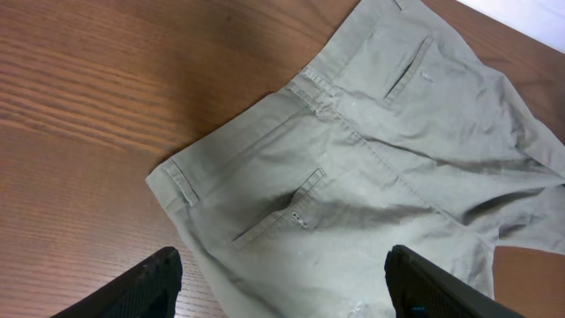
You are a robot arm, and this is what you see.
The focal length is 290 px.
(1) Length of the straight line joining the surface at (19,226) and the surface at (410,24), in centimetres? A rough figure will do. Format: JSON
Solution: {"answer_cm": 53}
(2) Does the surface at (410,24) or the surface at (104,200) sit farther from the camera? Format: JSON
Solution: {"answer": "surface at (410,24)"}
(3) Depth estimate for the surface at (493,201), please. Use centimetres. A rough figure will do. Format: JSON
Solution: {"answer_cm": 43}
